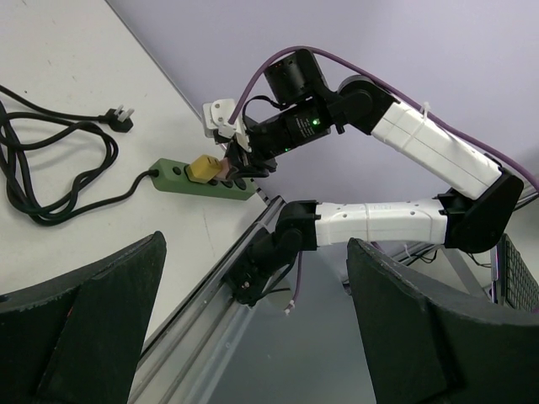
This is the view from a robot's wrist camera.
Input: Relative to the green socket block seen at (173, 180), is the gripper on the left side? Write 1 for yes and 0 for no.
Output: 0
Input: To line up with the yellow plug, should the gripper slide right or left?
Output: left
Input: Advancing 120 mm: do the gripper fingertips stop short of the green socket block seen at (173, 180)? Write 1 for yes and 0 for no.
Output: 1
